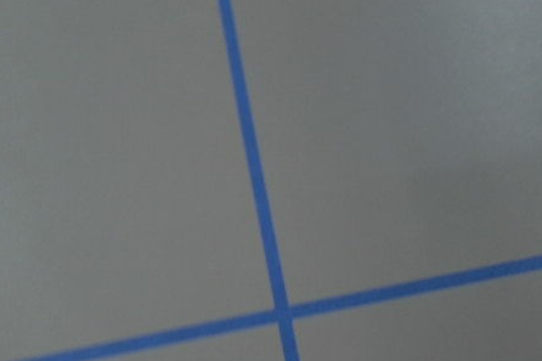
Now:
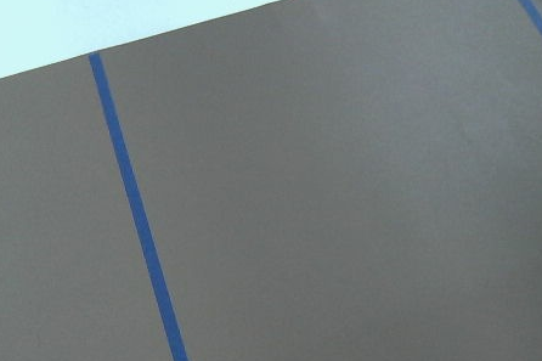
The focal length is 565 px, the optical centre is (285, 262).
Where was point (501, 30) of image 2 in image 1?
out of view
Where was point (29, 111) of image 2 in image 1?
out of view
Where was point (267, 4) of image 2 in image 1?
out of view
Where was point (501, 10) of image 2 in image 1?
out of view
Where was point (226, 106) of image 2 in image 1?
out of view
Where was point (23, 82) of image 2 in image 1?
out of view
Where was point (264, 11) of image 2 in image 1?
out of view
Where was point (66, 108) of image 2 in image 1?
out of view
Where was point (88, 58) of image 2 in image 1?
out of view
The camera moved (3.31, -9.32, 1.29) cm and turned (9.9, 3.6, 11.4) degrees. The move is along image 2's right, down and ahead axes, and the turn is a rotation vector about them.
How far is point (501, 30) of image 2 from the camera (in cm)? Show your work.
In image 1: out of view, so can't triangulate
Estimated depth ≈ 52.4 cm
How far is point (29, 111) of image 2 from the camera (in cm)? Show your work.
In image 1: out of view, so can't triangulate
Estimated depth ≈ 48.5 cm
